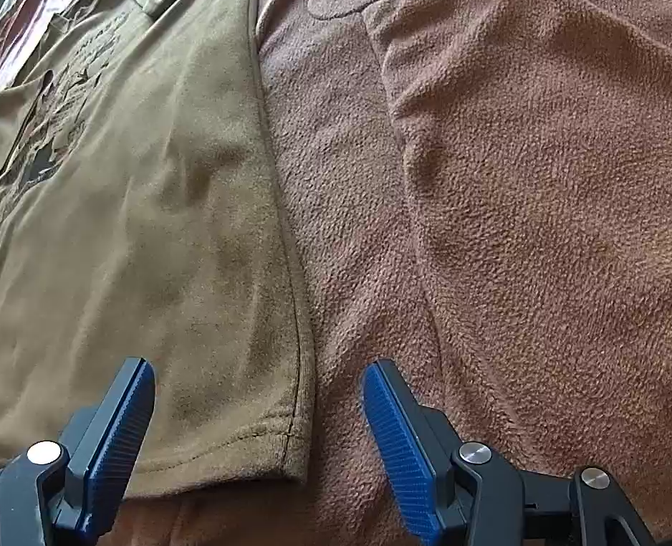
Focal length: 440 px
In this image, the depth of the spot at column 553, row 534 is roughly 72 mm.
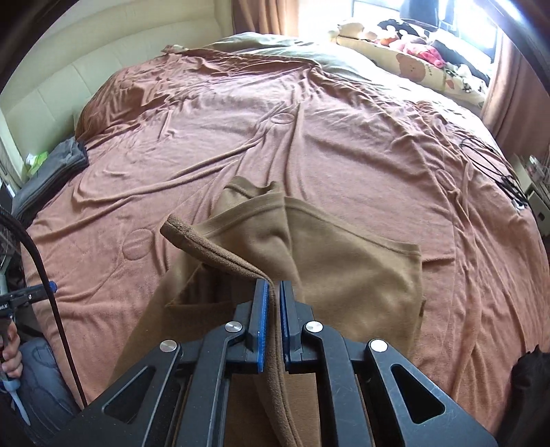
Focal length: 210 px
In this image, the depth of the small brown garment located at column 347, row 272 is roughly 198 mm.
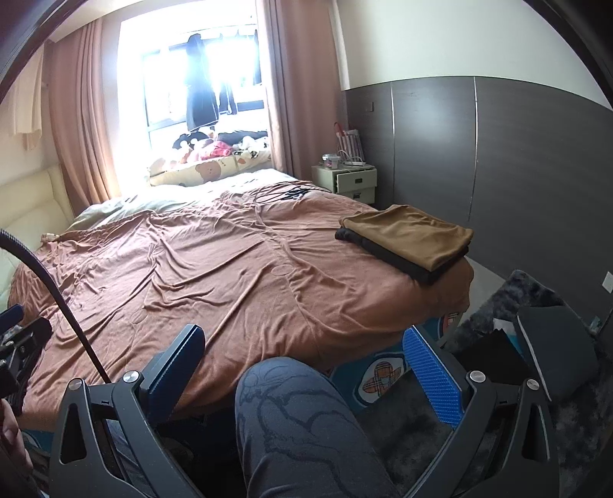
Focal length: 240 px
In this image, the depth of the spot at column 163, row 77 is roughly 1458 mm.
